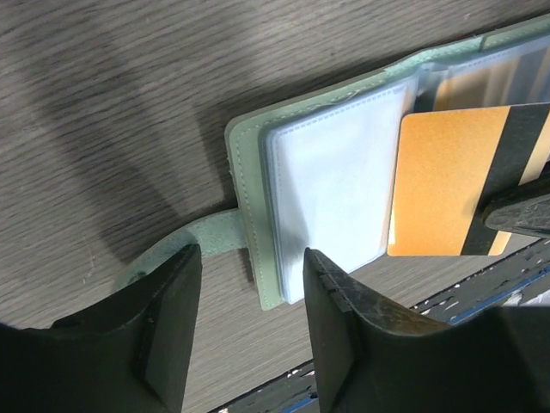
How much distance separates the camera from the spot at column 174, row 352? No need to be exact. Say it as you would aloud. ten centimetres
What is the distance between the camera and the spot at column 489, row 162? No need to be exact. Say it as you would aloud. fifteen centimetres
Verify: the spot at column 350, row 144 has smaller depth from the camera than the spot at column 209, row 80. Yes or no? no
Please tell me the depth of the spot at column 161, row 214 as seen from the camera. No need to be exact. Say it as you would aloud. thirteen centimetres
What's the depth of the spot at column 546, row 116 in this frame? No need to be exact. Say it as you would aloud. thirteen centimetres
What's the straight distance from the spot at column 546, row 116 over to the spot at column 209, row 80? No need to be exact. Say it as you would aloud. twelve centimetres
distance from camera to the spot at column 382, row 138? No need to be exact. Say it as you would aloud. fourteen centimetres
